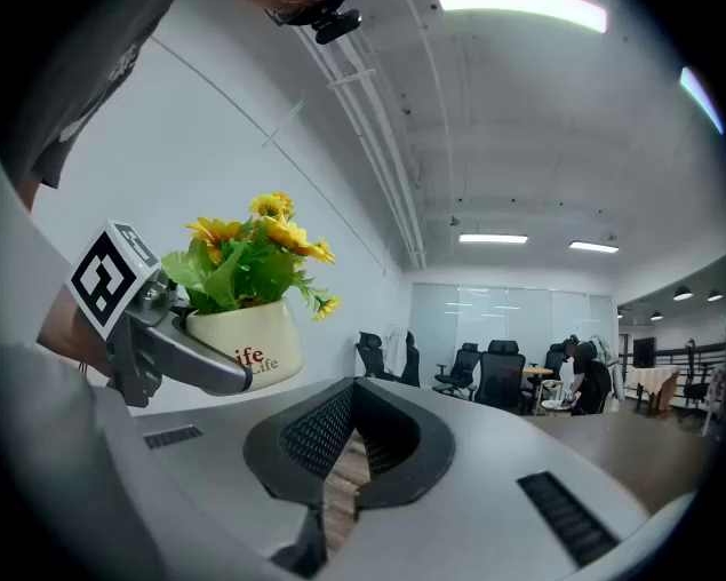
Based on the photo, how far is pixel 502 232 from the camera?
138.80 inches

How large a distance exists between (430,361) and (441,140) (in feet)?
14.802

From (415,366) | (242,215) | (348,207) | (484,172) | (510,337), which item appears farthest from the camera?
(510,337)

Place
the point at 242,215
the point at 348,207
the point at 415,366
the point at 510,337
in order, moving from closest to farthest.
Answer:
1. the point at 242,215
2. the point at 415,366
3. the point at 348,207
4. the point at 510,337

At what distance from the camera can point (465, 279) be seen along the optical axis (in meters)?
4.034

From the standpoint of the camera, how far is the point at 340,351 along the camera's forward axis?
1939 millimetres

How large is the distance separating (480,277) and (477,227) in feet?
4.159

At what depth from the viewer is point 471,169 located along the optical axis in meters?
2.466

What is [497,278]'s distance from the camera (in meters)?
3.701

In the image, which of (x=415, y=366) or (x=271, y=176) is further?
(x=415, y=366)

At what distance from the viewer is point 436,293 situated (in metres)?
4.263

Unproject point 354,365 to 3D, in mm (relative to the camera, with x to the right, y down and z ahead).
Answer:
(-111, 1046, 2295)

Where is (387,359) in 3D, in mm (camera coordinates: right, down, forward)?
(228, 657, 1565)

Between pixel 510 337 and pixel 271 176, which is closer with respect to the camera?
pixel 271 176

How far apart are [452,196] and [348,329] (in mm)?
2533

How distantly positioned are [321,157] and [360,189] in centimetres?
84.2

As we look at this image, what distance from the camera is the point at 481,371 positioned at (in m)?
1.865

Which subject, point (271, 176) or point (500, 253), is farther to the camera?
point (500, 253)

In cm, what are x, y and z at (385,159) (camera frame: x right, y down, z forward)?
(25.4, -144.1, 162.0)

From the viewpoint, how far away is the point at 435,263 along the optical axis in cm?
445.9

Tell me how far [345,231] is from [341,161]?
2.668 ft

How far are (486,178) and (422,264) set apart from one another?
239.4 centimetres

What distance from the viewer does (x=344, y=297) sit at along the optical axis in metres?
1.982
